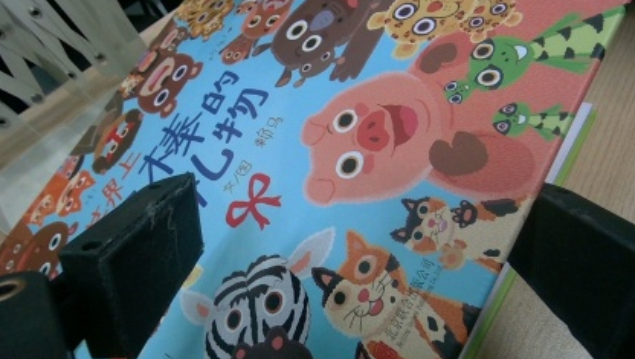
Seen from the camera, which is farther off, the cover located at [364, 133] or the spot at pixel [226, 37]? The spot at pixel [226, 37].
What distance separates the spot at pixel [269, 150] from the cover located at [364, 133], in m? 0.042 meters.
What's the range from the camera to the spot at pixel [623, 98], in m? 0.169 meters.
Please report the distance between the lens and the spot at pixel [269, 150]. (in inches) 5.1 inches.
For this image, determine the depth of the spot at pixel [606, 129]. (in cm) 16.1 centimeters.
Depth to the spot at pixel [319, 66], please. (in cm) 13.1 centimeters.
